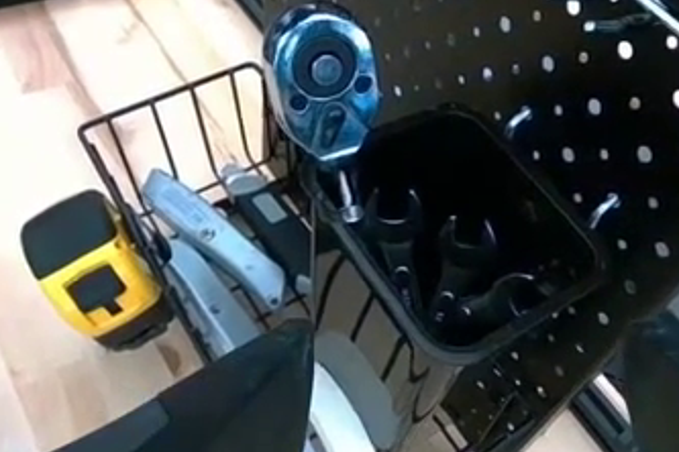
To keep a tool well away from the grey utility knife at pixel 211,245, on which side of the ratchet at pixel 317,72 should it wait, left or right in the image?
right
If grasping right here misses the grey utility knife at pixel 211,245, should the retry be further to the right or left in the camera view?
left
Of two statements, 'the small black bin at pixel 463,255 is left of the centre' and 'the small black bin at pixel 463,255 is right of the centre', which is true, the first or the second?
the second
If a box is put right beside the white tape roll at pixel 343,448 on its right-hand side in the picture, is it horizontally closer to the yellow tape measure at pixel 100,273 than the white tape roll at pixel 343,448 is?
no
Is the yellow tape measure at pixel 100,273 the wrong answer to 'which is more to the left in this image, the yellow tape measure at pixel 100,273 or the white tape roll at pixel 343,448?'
no
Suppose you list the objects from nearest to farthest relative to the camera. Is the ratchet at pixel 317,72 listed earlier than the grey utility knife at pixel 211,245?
yes
